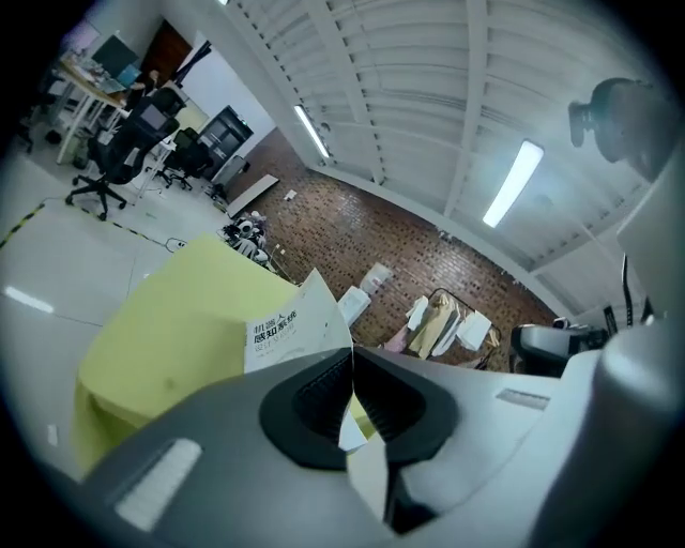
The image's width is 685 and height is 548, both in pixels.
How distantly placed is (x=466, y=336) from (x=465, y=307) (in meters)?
0.353

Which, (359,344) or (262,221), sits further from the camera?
(262,221)

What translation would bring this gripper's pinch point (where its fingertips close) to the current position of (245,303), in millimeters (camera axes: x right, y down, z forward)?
(-248, 24, 231)

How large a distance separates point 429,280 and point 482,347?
1250mm

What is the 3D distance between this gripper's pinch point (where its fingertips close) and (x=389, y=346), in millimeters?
1911

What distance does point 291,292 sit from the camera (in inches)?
25.16

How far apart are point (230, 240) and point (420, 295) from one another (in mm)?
3392

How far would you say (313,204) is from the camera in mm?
3495

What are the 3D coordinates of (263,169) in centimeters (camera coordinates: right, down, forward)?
(-300.0, -364.8, 487.6)

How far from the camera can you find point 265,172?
15.579 feet

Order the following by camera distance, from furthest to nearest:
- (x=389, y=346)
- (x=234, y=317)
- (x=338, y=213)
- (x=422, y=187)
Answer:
(x=338, y=213) > (x=422, y=187) > (x=389, y=346) > (x=234, y=317)

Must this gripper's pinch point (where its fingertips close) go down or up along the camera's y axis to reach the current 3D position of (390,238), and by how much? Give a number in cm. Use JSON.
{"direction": "up", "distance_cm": 61.1}

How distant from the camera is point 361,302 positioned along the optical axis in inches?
86.75

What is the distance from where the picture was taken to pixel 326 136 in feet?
9.678

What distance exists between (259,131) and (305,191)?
176.00 inches

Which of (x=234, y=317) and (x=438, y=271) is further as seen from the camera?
(x=438, y=271)

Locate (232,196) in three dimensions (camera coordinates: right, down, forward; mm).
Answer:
(-4154, -2709, 4841)

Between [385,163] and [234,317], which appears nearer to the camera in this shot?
[234,317]

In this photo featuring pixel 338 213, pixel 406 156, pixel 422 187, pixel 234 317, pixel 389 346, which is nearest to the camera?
pixel 234 317

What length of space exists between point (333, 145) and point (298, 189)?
1.430m

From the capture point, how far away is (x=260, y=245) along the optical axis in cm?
315.2

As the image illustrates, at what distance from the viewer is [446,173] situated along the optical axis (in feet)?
6.412

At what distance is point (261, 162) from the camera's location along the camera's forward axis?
203.52 inches

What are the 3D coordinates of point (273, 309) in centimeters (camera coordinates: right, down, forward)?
(-20.3, 10.7, 41.5)

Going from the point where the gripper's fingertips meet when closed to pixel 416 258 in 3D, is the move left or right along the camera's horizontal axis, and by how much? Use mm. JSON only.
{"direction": "right", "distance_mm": 1086}

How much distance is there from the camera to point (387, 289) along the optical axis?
2444 millimetres

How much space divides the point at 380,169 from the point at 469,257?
228.9cm
